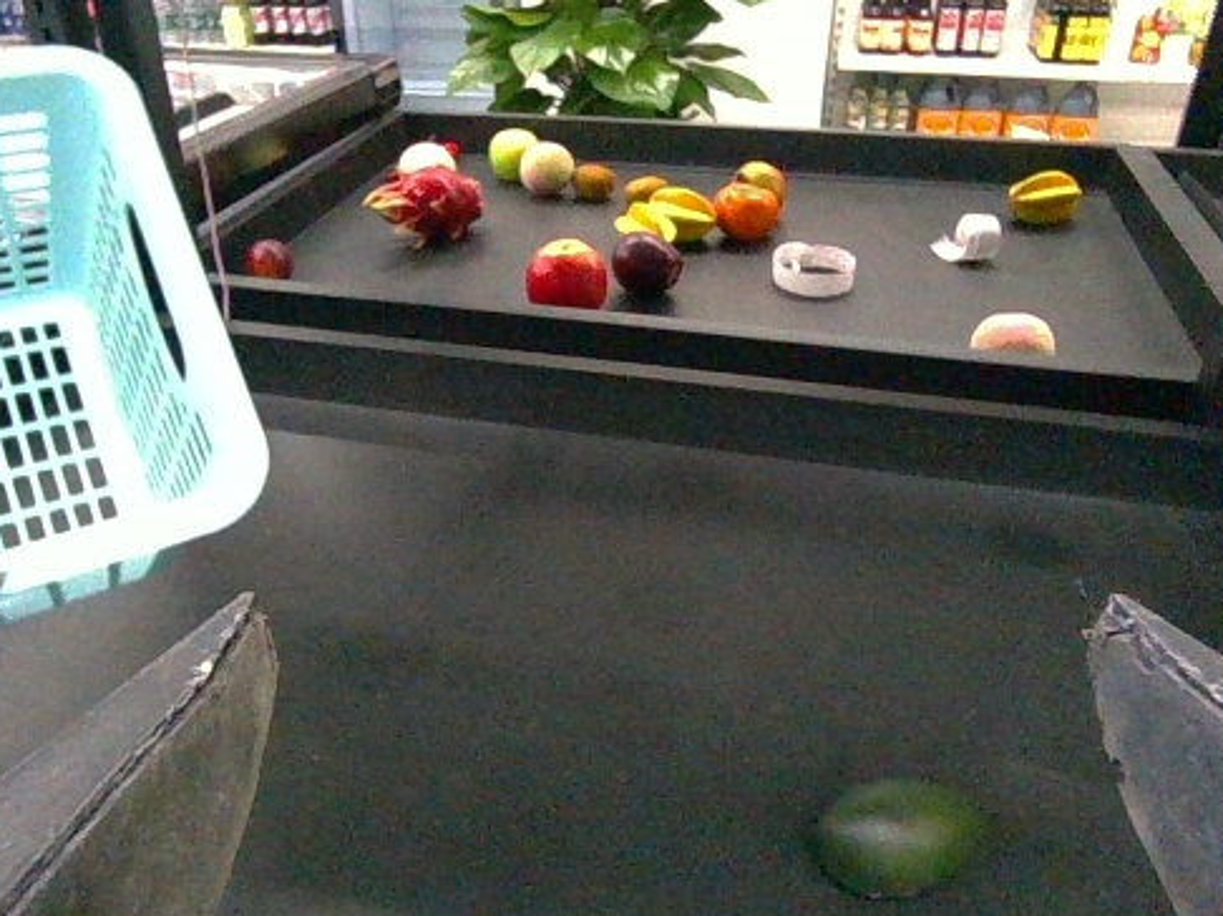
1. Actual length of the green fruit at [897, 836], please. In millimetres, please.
86 mm
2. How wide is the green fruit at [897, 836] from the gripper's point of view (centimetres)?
5.7 cm
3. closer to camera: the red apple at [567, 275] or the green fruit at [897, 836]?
The green fruit
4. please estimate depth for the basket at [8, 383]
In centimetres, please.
57.8 cm
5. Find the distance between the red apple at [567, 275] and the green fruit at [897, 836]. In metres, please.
0.722 m
